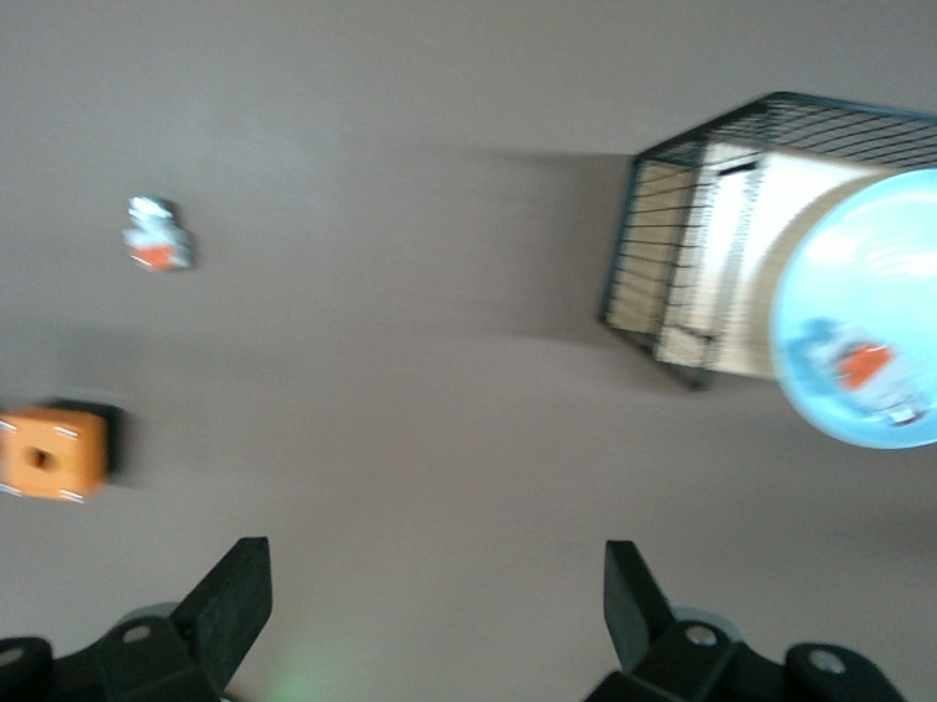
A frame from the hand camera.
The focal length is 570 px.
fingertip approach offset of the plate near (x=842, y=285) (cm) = 22.7
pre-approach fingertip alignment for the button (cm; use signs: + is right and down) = +27.7, -3.7
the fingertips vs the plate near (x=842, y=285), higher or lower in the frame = lower
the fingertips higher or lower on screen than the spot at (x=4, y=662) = higher
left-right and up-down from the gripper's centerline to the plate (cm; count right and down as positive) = +26.0, -9.1
